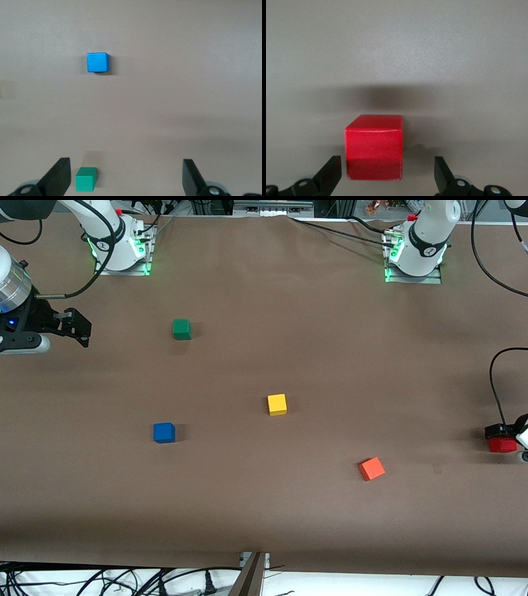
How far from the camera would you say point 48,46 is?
54.1 cm

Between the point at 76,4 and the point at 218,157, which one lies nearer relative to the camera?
the point at 76,4

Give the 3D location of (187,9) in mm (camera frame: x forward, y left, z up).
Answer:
(516, -158, 248)

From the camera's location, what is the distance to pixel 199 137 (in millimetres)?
568

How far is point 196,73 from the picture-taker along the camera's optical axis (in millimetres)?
540

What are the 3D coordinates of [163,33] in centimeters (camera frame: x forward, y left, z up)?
(52.7, -9.1, 18.2)

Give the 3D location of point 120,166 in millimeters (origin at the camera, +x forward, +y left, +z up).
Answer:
(588, 31, -210)

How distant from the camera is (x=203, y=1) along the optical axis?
511 mm

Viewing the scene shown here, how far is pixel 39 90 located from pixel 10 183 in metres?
0.307

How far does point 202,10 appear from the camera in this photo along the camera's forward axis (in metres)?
0.515

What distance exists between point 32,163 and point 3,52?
33.4 cm

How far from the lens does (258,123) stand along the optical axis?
0.556 m

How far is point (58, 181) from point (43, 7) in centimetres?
53.4

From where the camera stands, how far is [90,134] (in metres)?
0.576

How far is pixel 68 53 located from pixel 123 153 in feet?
1.098

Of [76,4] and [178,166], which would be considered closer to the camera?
[76,4]

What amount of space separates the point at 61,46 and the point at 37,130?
0.256 metres

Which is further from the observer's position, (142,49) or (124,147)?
(124,147)

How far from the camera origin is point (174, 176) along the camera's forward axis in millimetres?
588

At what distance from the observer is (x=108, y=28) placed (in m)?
0.530

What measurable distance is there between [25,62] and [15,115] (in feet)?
0.520
